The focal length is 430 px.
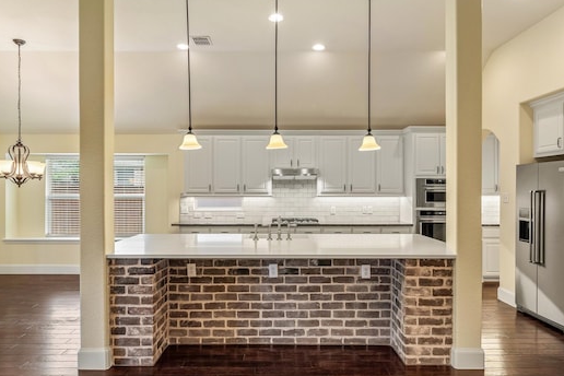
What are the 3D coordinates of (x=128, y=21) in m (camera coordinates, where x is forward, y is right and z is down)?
(4.48, -1.61, -1.75)

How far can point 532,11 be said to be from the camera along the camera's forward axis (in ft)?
14.3

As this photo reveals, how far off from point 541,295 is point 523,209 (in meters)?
0.94

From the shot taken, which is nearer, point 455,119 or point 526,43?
point 455,119

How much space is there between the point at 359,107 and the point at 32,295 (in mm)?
5298

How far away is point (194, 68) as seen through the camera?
5842mm

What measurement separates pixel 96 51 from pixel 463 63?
286 centimetres

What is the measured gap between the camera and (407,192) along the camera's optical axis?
674cm

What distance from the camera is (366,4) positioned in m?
4.11

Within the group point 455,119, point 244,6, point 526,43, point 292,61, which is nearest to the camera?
point 455,119

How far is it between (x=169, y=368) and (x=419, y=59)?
477cm

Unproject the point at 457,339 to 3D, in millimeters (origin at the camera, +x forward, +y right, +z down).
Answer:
(3375, 1366, 1179)

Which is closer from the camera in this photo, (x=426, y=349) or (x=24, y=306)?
(x=426, y=349)

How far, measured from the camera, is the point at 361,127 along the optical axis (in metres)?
7.05

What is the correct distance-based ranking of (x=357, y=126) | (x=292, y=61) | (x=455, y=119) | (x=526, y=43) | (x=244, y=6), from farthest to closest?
(x=357, y=126)
(x=292, y=61)
(x=526, y=43)
(x=244, y=6)
(x=455, y=119)

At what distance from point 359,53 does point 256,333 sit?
12.3 ft

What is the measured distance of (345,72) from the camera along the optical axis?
5.99 m

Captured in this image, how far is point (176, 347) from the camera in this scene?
3800 millimetres

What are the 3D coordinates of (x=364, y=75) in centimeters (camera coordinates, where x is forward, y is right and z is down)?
(606, 116, -158)

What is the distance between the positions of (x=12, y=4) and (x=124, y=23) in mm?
1015

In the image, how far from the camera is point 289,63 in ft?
19.1

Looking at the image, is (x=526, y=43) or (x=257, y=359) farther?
(x=526, y=43)

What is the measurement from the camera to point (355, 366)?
337cm
